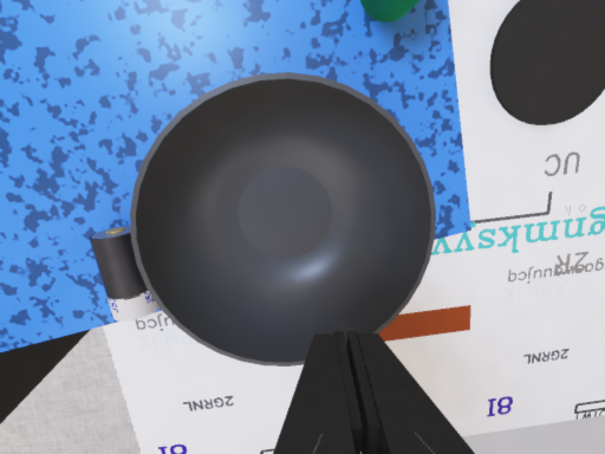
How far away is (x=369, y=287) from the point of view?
0.235m

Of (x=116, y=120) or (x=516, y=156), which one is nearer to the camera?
(x=116, y=120)

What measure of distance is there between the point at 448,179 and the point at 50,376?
1.442 metres

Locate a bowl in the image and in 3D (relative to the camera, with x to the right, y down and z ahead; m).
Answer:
[281, 216], at (-0.016, -0.008, 0.247)

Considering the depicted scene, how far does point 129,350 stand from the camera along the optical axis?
27.2 centimetres

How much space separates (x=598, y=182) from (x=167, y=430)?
1.384 feet

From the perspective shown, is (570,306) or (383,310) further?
(570,306)

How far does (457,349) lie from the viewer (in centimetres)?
29.7

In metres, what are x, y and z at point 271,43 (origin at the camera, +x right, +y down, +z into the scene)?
(-0.021, -0.122, 0.218)

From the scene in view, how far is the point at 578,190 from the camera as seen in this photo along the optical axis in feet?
0.866

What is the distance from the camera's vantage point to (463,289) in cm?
28.0

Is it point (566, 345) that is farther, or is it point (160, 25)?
point (566, 345)

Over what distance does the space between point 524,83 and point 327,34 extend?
0.144 m

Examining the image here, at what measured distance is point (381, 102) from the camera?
0.234 meters

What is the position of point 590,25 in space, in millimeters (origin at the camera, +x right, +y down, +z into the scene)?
(199, -139, 227)

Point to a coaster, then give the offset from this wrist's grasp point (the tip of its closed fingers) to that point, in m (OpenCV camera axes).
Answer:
(550, 59), offset (0.164, -0.147, 0.151)

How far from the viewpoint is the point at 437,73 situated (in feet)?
0.760

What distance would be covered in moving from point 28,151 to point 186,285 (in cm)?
14.2

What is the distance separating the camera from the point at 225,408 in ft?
0.967

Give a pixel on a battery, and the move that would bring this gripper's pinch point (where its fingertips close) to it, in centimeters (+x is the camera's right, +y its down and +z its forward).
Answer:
(122,274), offset (-13.1, 0.2, 14.0)
